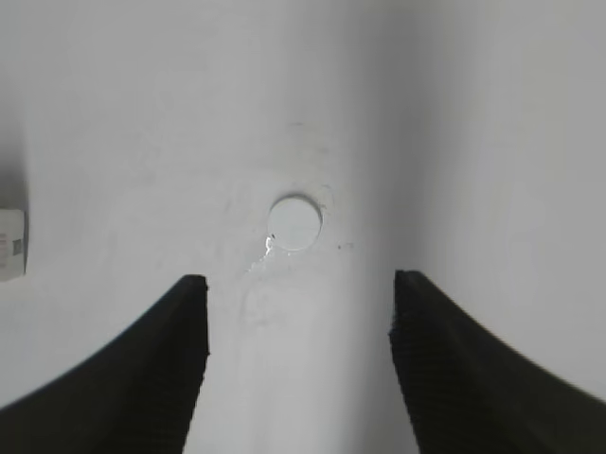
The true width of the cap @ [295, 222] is 3.8cm.
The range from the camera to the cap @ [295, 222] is 32.8cm.
